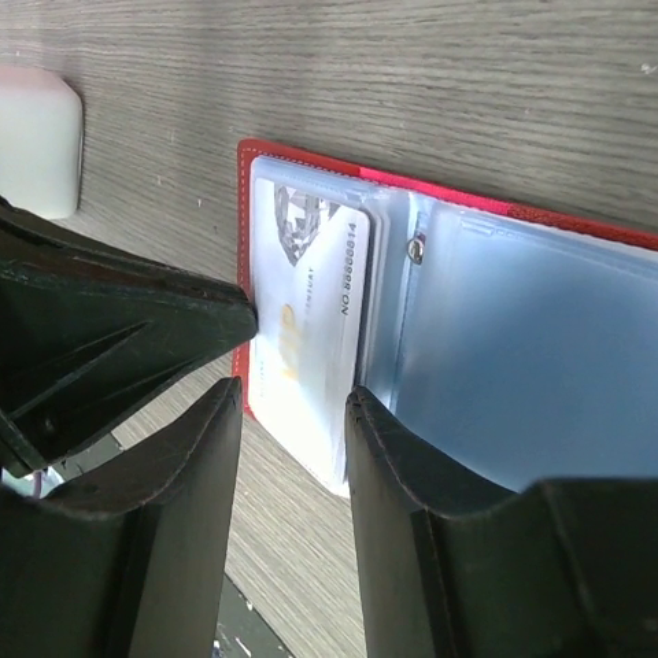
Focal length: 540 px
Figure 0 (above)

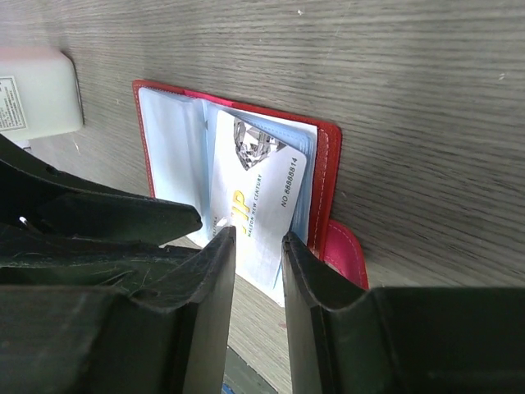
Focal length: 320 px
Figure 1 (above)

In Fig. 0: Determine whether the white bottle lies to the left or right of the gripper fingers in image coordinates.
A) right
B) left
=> B
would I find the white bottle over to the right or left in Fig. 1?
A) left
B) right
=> A
